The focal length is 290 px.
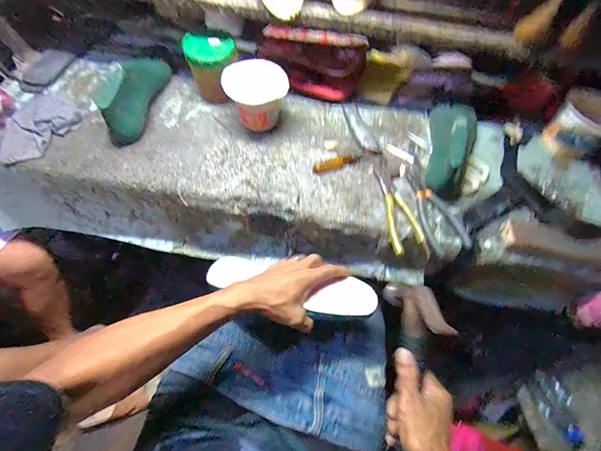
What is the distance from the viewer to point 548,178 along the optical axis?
0.58m

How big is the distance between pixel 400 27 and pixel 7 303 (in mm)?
1012

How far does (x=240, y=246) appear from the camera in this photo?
1.895 ft

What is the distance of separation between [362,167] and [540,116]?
0.41 metres

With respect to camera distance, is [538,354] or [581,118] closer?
[581,118]

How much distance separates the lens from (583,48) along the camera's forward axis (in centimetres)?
54.7

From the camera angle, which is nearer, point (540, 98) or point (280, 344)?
point (280, 344)

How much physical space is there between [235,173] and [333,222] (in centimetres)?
19.7

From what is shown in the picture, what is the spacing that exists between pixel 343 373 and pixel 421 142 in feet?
1.50

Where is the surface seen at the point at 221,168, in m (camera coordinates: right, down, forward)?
(-0.144, -0.104, 0.533)

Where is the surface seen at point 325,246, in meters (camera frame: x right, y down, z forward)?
(0.047, 0.038, 0.547)

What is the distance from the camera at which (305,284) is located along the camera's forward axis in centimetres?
43.1

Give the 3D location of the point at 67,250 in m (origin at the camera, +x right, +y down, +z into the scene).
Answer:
(-0.570, 0.060, 0.718)

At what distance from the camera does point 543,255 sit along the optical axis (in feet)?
1.59

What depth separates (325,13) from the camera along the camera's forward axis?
0.48 meters

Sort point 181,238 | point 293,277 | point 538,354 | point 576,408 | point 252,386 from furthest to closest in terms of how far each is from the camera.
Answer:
point 538,354 → point 576,408 → point 181,238 → point 252,386 → point 293,277

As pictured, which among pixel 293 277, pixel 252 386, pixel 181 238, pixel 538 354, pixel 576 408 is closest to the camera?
pixel 293 277

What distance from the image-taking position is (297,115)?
613mm

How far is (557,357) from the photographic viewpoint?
0.73 metres

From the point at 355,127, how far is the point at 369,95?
10.2cm

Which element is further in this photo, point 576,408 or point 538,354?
point 538,354

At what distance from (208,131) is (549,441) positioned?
102.4 centimetres

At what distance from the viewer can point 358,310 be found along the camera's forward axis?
44.5cm
